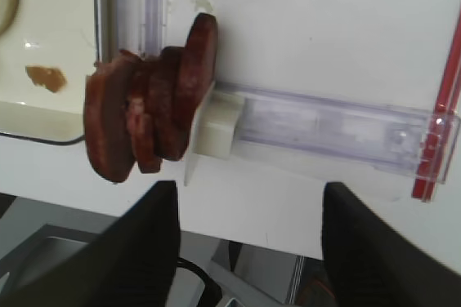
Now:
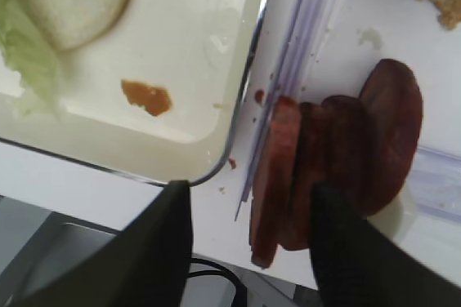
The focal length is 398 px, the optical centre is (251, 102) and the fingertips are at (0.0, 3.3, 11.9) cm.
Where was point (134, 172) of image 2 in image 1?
[35, 136]
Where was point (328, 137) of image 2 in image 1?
[150, 72]
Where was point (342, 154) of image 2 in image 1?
[155, 81]
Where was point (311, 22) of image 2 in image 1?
out of view
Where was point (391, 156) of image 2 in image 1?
[185, 75]
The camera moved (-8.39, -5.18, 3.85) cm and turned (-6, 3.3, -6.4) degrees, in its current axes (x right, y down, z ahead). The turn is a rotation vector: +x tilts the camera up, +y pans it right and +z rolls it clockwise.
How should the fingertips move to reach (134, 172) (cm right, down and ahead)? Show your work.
Same point in image 1: (35, 136)
Lens distortion: small
Without the rotation = (35, 136) rotated by (6, -3.3, 6.4) degrees = (4, 68)
Shift in x = 4 − 134 = -130 px
Pixels from centre = 4 − 251 = -247 px
Depth = (focal length × move right − pixels from centre × move ahead) ÷ shift = (398 × (-8.39) − (-247) × 3.85) ÷ (-130) = (-3339.22 − (-950.95)) ÷ (-130) = -2388.27 ÷ (-130) = 18.4 cm
Right of the camera = (x − centre x) × depth ÷ focal length = (134 − 251) × 18.4 ÷ 398 = -5.4 cm
Down from the camera = (y − centre y) × depth ÷ focal length = (172 − 102) × 18.4 ÷ 398 = 3.2 cm
From the fingertips = (right, down, depth) − fingertips = (-5.4, 3.2, 18.4) − (0.0, 3.3, 11.9) = (-5.4, -0.1, 6.5) cm
If I closed now, would that point be between the fingertips? no
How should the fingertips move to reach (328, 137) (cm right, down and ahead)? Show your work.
Same point in image 1: (150, 72)
Lens distortion: small
Without the rotation = (150, 72) rotated by (6, -3.3, 6.4) degrees = (130, 16)
Shift in x = 130 − 328 = -198 px
Pixels from centre = 130 − 251 = -121 px
Depth = (focal length × move right − pixels from centre × move ahead) ÷ shift = (398 × (-8.39) − (-121) × 3.85) ÷ (-198) = (-3339.22 − (-465.85)) ÷ (-198) = -2873.37 ÷ (-198) = 14.5 cm
Right of the camera = (x − centre x) × depth ÷ focal length = (328 − 251) × 14.5 ÷ 398 = 2.8 cm
Down from the camera = (y − centre y) × depth ÷ focal length = (137 − 102) × 14.5 ÷ 398 = 1.3 cm
From the fingertips = (right, down, depth) − fingertips = (2.8, 1.3, 14.5) − (0.0, 3.3, 11.9) = (2.8, -2.0, 2.6) cm
If I closed now, would that point be between the fingertips? no
